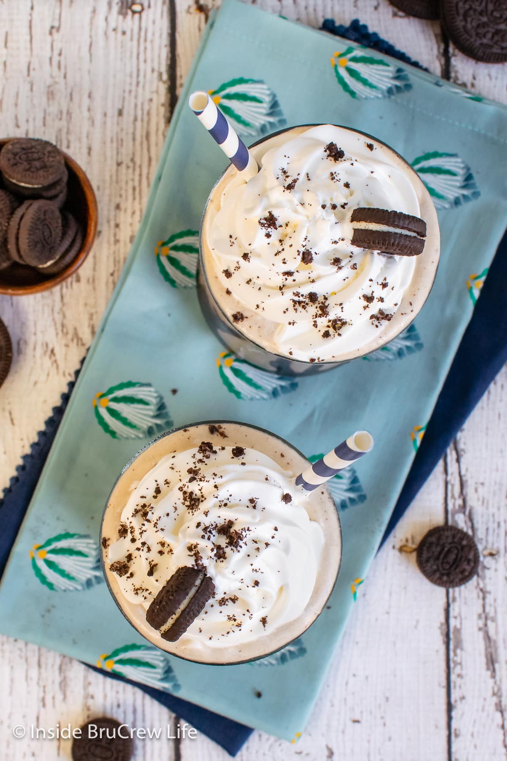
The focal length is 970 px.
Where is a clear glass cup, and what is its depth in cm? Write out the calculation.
Location: (389, 329)
Edge pixels: (207, 320), (437, 229)
Size in pixels = √((437 − 207)² + (320 − 229)²) = 247 px
Actual size ≈ 9.6 cm
Depth = focal length × actual size / size in pixels = 970 × 9.6 / 247 = 37.7 cm
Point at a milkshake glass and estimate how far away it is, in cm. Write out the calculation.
Location: (312, 250)
Edge pixels: (257, 365), (369, 136)
Size in pixels = √((369 − 257)² + (365 − 136)²) = 255 px
Actual size ≈ 9.4 cm
Depth = focal length × actual size / size in pixels = 970 × 9.4 / 255 = 35.8 cm
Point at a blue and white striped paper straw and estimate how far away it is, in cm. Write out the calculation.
Location: (223, 133)
Edge pixels: (192, 93), (254, 176)
Size in pixels = √((254 − 192)² + (176 − 93)²) = 104 px
Actual size ≈ 3.5 cm
Depth = focal length × actual size / size in pixels = 970 × 3.5 / 104 = 32.6 cm
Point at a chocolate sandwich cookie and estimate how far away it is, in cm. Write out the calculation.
Location: (179, 602)
Edge pixels: (159, 631), (202, 570)
Size in pixels = √((202 − 159)² + (631 − 570)²) = 75 px
Actual size ≈ 2.6 cm
Depth = focal length × actual size / size in pixels = 970 × 2.6 / 75 = 33.6 cm
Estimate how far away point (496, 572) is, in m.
0.461
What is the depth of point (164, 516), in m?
0.362
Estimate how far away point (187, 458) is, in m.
0.370
